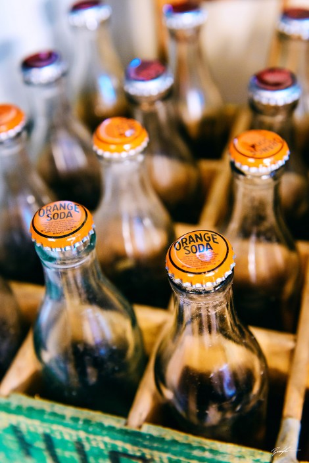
Edge to edge, how wide is the glass bottle at (81,317)?

Approximately 5.4 centimetres.

Check whether the width of the bottle cap at (200,260) is under 7 centimetres. (Y/N)

Y.

How wide does the hand have to open to take the bottle neck at (205,310)?

Approximately 2.8 centimetres.

How far does the camera sit from the glass bottle at (81,317)?

Approximately 41.8 centimetres.

